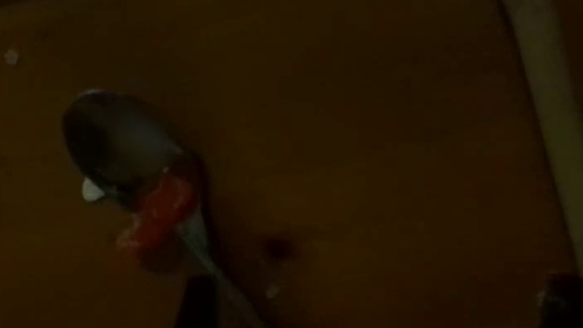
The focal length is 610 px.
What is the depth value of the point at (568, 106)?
Roughly 19.5 cm from the viewpoint.
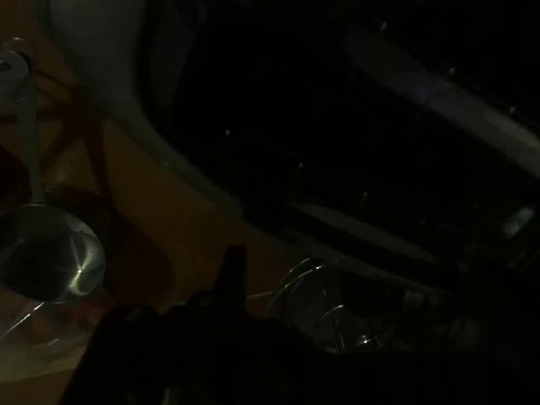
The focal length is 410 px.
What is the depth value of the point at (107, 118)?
Roughly 30.3 cm from the viewpoint.
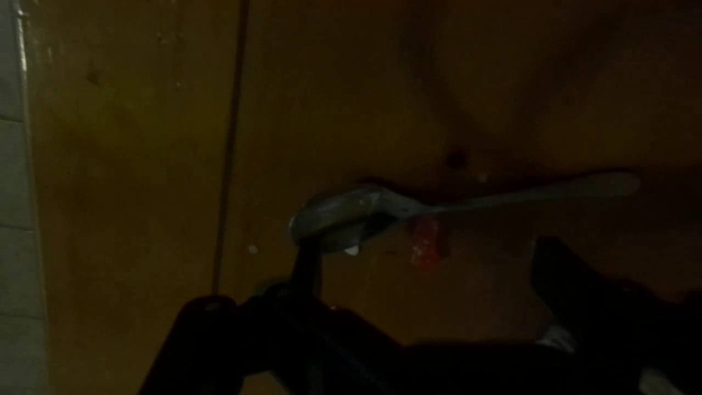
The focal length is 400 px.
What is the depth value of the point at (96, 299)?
Roughly 20.0 cm from the viewpoint.
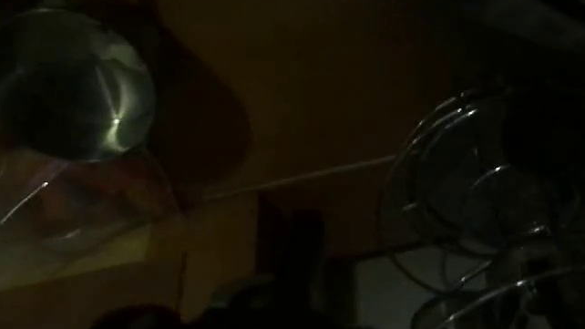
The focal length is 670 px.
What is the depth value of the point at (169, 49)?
Roughly 38.9 cm from the viewpoint.
